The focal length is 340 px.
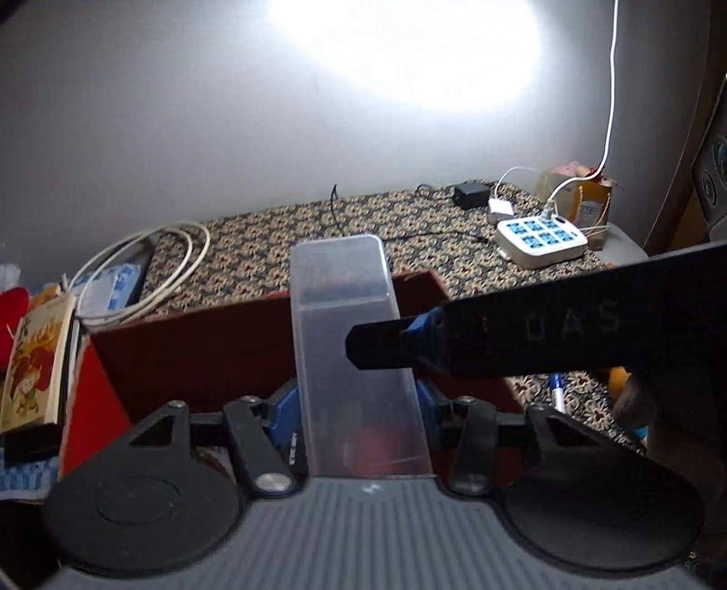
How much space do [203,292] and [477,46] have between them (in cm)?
63.7

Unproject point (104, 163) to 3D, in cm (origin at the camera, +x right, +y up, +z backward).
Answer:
(-46.4, 23.8, -40.3)

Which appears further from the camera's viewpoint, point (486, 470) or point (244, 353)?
point (244, 353)

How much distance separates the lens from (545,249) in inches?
18.25

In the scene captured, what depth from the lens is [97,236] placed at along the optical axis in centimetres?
47.1

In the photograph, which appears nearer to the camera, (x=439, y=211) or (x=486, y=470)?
(x=486, y=470)

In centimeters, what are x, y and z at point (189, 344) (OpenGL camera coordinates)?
(-14.2, -3.3, -23.0)

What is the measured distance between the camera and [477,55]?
49.6cm

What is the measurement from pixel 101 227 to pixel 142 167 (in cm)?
14.8

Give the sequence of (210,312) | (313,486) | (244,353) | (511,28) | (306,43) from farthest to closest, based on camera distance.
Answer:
(511,28), (306,43), (244,353), (210,312), (313,486)

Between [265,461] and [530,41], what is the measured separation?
79.1cm

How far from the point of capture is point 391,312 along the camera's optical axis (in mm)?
148

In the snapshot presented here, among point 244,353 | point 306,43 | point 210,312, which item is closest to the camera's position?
point 210,312

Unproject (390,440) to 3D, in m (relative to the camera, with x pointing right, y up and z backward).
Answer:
(0.006, -0.053, -0.123)

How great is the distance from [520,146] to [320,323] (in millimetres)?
722

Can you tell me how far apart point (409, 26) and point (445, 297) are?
0.507 meters

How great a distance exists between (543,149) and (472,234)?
14.88 inches

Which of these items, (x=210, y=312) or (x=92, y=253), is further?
(x=92, y=253)

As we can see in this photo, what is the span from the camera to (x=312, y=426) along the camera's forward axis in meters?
0.123

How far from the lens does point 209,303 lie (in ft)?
1.301

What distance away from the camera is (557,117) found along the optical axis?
0.628 m

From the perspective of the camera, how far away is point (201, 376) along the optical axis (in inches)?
9.94

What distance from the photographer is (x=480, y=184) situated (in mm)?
606
